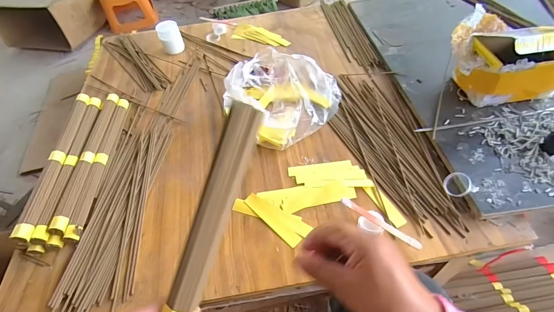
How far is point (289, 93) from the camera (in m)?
0.543
